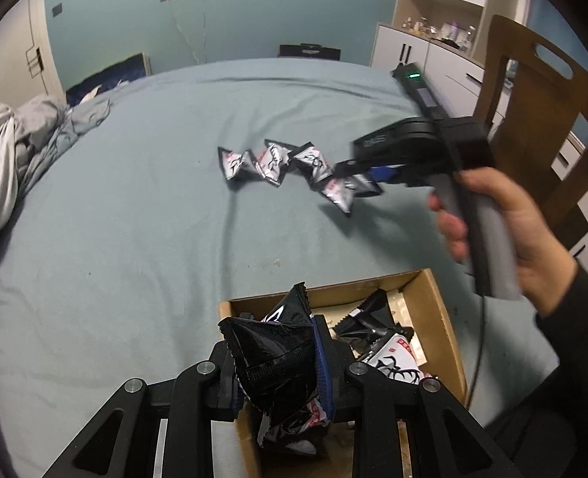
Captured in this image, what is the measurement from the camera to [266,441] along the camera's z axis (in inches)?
5.06

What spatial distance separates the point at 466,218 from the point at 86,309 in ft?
1.21

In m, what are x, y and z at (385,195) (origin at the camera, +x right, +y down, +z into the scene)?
(0.133, -0.065, 0.337)

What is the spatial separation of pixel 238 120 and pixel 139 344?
0.40m

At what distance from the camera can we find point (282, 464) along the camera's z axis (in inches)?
4.90

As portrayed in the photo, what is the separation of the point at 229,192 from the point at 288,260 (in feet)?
0.40

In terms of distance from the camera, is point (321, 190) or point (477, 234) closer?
point (477, 234)

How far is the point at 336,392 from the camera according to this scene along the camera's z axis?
65 mm

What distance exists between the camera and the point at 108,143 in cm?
37.7

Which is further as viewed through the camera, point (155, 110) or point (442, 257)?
point (155, 110)

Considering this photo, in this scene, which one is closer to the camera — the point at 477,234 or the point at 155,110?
the point at 477,234

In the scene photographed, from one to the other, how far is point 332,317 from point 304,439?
0.340 ft

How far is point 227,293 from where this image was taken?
0.748 ft

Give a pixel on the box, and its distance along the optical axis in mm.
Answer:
(441, 305), 172 mm

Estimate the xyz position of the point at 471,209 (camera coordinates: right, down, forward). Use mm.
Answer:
(126, -23, 140)

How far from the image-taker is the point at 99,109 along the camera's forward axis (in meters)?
0.48

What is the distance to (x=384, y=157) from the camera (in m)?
0.17

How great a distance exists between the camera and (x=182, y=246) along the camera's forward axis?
0.25m
